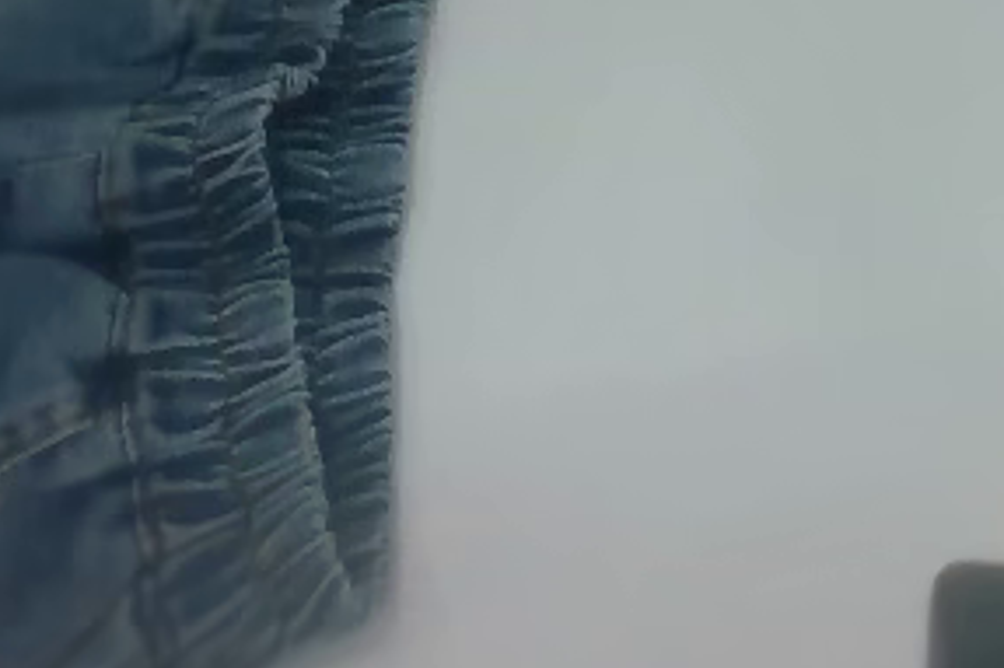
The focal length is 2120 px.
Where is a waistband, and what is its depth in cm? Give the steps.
Pixel: (274, 281)
Opposite edges: (117, 244), (389, 270)
Apparent span = sqrt((389 - 117)**2 + (270 - 244)**2) = 273 px
Real span ~ 7.1 cm
Distance = focal length * real span / apparent span = 2120 * 7.1 / 273 = 55.1 cm
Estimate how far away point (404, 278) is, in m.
0.521
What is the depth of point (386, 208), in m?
0.531
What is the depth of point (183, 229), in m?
0.535
